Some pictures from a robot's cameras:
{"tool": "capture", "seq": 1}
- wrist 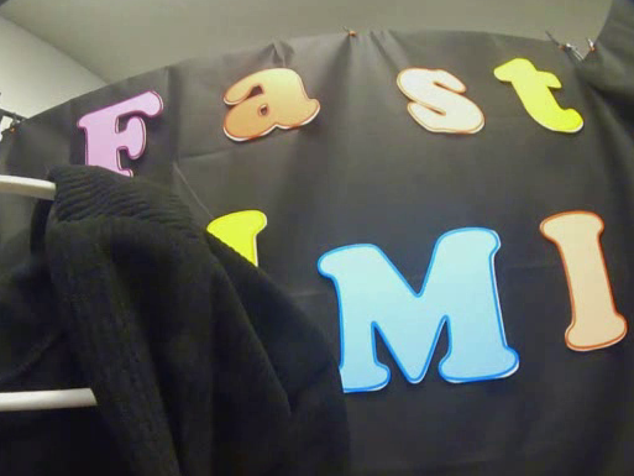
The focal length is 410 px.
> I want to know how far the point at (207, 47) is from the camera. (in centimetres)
233.2cm
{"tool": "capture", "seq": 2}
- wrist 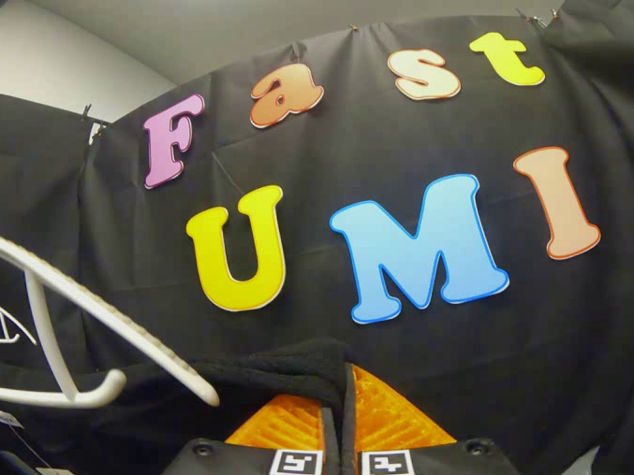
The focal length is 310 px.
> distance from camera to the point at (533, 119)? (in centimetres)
53.7cm
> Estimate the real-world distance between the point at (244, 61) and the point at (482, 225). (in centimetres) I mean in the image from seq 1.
74.3cm
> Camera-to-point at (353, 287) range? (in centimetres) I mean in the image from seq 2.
59.9cm
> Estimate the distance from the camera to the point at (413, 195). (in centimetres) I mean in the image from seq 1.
74.7cm
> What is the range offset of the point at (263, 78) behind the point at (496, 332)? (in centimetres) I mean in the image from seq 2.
31.9cm
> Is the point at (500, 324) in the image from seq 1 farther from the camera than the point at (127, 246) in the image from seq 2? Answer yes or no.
no
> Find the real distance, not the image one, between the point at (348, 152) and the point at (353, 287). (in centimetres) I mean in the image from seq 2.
34.6cm
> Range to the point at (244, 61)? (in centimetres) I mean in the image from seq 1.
97.4cm
